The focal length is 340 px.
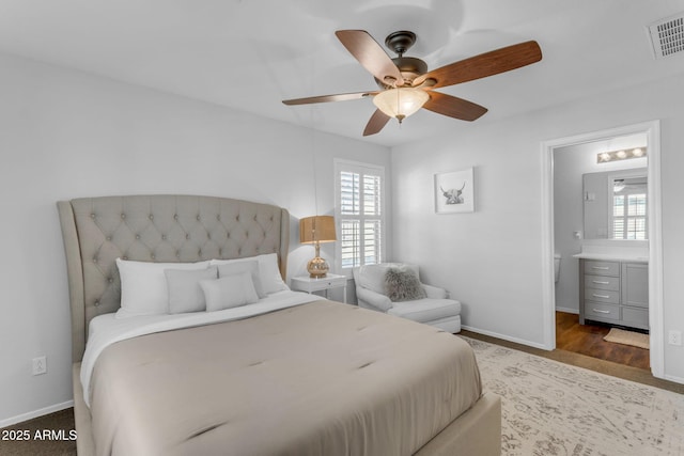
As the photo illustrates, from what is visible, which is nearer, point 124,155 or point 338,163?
point 124,155

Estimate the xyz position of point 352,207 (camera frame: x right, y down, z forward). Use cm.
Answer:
(13, -26, 440)

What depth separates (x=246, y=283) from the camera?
2590 mm

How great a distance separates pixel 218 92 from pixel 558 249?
16.0ft

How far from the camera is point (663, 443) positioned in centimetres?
199

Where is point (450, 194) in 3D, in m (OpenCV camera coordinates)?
(1.35, -0.41, 4.26)

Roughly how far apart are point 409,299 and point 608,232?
2894 millimetres

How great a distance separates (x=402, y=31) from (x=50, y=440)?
3.28 metres

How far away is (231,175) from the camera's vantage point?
331 centimetres

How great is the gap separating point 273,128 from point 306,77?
1119mm

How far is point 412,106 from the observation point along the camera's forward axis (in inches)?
78.9

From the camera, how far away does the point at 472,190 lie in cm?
403

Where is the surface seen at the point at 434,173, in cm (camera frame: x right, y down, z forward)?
(120, -71, 445)

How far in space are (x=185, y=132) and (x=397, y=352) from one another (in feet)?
8.49

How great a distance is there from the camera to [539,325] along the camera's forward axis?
3510 mm

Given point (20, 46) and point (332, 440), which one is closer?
point (332, 440)

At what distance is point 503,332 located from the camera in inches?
150

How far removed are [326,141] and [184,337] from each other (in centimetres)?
288

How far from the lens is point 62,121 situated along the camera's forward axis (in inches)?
96.5

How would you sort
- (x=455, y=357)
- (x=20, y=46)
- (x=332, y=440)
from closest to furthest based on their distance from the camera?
1. (x=332, y=440)
2. (x=455, y=357)
3. (x=20, y=46)

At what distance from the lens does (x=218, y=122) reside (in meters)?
3.22

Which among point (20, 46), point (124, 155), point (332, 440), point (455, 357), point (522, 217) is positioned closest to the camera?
point (332, 440)

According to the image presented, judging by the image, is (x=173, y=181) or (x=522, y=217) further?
(x=522, y=217)
